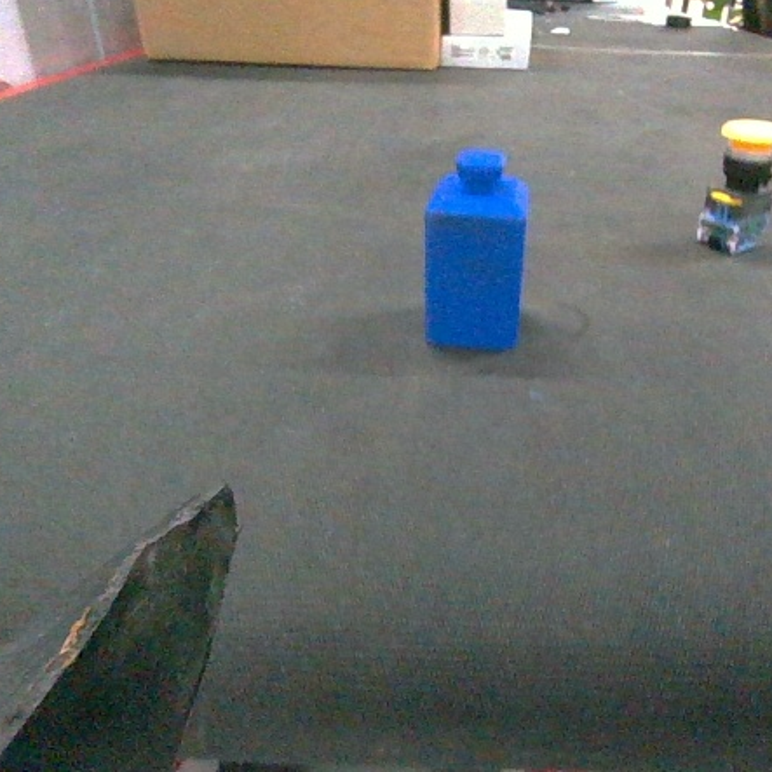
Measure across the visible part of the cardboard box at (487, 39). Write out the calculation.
Physical span ≈ 14.7 cm
Endpoints: (443, 39), (530, 39)
Apparent span = 530 - 443 = 87 px
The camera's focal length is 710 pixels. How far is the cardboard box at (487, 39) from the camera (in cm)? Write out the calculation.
Depth = focal length * physical span / apparent span = 710 * 14.7 / 87 = 120.0 cm
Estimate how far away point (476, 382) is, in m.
0.332
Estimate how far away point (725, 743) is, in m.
0.203
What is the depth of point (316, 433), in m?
0.297
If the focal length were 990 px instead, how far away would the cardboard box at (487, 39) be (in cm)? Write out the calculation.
Depth = focal length * physical span / apparent span = 990 * 14.7 / 87 = 167.3 cm
